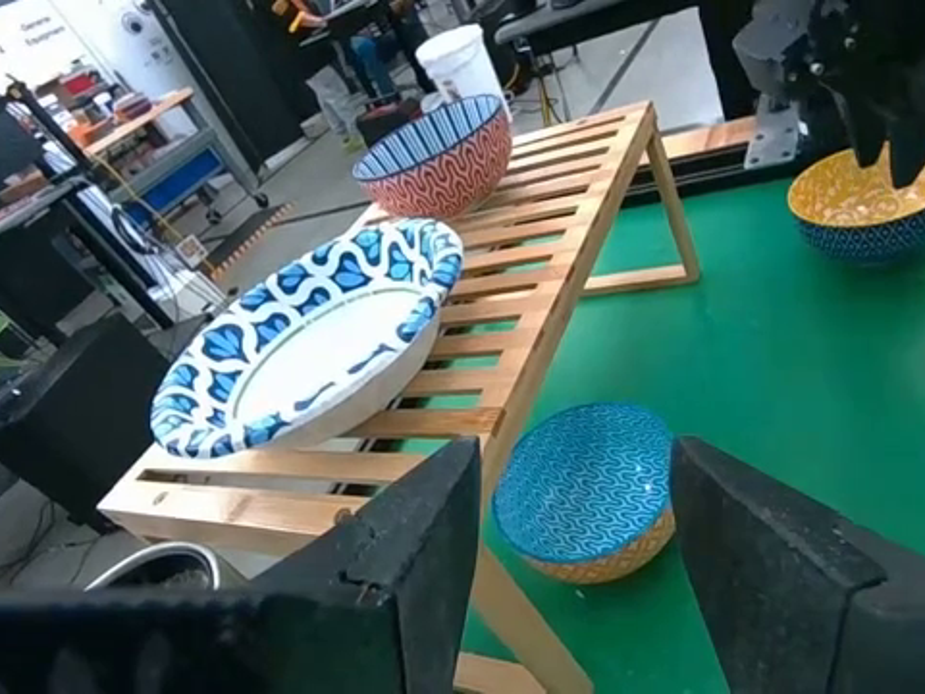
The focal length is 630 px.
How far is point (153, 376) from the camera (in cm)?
235.7
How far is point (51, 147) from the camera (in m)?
2.792
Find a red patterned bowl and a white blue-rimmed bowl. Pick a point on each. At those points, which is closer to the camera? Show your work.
Red patterned bowl: at (430, 170), depth: about 42.4 cm
White blue-rimmed bowl: at (297, 365), depth: about 37.2 cm
Comparison: 37.2 < 42.4
Closer to the camera: white blue-rimmed bowl
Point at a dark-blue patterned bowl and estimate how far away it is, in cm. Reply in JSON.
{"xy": [581, 498], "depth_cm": 41.9}
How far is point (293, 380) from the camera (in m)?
0.363
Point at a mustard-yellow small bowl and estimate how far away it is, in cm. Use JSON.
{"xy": [858, 203], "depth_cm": 54.3}
